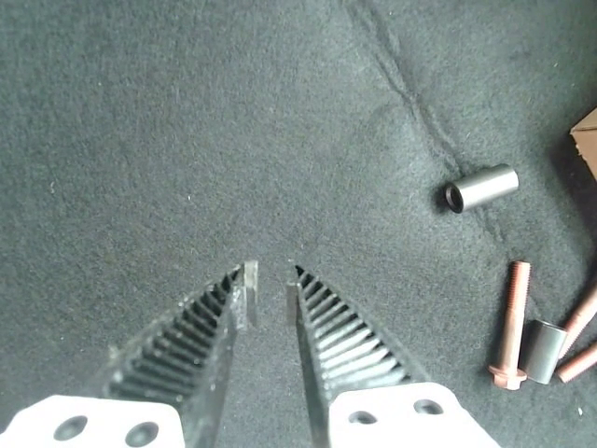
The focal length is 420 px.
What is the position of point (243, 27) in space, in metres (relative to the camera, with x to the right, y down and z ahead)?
(-0.021, -0.091, 0.202)

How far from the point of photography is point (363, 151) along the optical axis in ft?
0.709

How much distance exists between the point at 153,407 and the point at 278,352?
0.505 ft

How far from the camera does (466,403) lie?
0.785 ft

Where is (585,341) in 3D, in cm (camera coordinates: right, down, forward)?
(16.9, 7.0, 24.2)

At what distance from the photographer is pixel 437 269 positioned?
22.9 cm

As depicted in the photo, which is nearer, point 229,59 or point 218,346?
point 218,346

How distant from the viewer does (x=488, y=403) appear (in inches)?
9.48

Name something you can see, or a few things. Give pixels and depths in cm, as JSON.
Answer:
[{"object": "lone sleeve", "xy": [479, 189], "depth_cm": 21.1}]

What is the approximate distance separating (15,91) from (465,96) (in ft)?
0.707

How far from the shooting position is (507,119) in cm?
22.2

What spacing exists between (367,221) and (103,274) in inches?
5.29

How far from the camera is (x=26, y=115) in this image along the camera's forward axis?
0.194 meters

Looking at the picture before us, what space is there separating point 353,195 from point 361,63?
6.5 cm

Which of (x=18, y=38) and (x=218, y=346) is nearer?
(x=218, y=346)

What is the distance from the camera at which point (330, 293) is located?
114 millimetres

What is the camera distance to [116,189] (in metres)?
0.203
